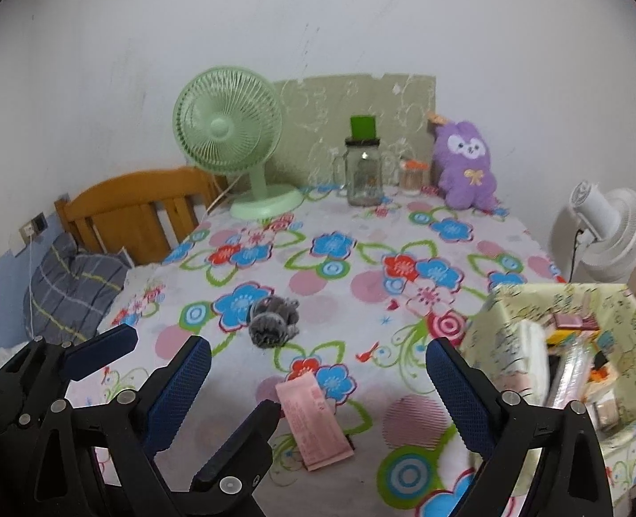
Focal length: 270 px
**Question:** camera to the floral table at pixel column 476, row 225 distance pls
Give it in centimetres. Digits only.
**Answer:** 45.6

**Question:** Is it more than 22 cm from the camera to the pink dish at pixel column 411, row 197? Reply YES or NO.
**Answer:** Can't see any pink dish.

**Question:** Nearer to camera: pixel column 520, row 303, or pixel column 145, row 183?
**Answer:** pixel column 520, row 303

